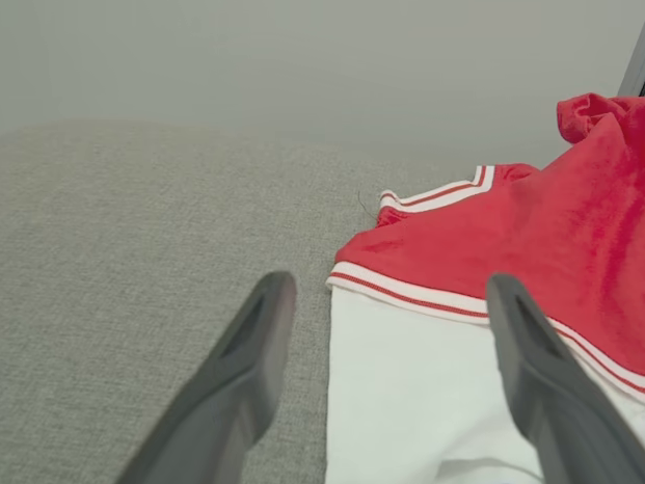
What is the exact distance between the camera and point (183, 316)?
24.9 cm

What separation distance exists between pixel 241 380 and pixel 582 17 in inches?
27.18

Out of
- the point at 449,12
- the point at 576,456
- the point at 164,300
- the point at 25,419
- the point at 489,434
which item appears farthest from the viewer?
the point at 449,12

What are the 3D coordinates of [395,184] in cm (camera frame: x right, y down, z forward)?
(5.5, -4.4, 38.3)

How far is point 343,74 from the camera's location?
717 mm

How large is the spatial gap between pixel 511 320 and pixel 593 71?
67.8 centimetres

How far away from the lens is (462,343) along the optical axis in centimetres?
22.6

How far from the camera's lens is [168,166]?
392 mm

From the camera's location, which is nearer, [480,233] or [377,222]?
[480,233]

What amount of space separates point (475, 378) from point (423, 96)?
22.29 inches

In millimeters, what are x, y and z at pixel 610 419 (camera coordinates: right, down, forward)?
(39, 24, 63)

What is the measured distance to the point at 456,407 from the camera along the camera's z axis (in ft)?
0.642

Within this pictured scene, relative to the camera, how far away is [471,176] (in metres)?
0.406

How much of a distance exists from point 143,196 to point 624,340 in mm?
294

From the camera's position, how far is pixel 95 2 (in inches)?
29.60

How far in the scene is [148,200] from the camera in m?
0.342

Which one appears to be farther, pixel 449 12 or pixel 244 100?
pixel 244 100

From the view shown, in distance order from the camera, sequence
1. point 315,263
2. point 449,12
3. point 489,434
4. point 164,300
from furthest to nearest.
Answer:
1. point 449,12
2. point 315,263
3. point 164,300
4. point 489,434

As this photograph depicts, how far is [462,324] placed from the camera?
0.771ft

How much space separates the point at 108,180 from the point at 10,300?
0.126m

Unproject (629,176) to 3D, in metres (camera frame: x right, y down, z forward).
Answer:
(0.212, -0.046, 0.324)

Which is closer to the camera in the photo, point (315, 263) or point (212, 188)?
point (315, 263)

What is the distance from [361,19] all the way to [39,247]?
0.518 m
